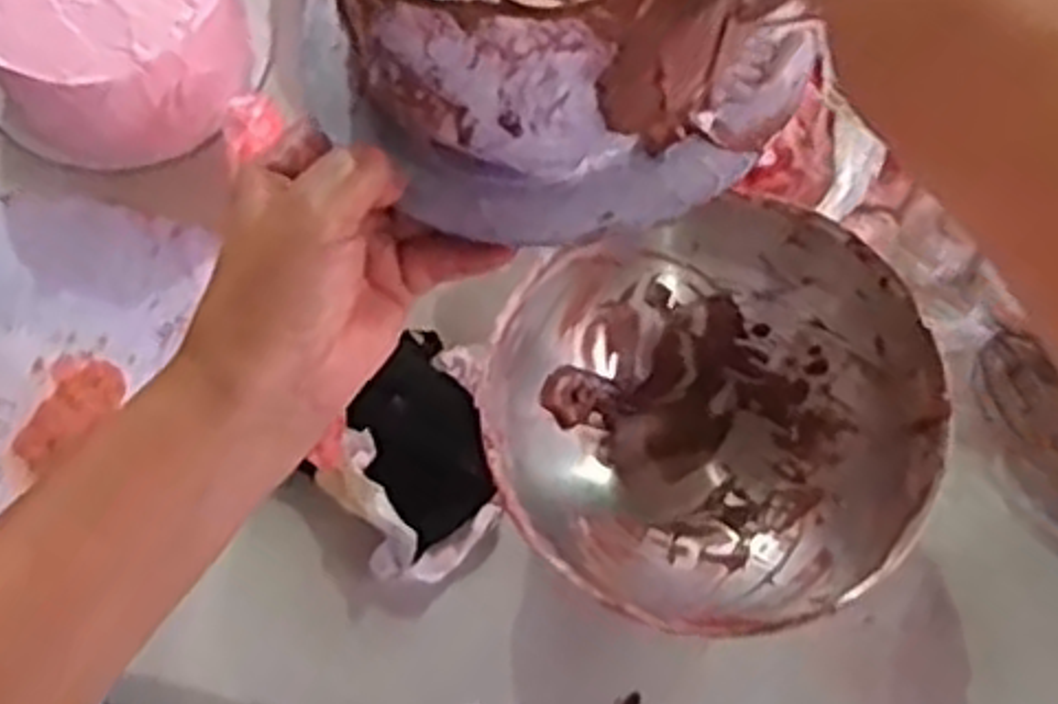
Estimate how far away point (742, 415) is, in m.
0.657
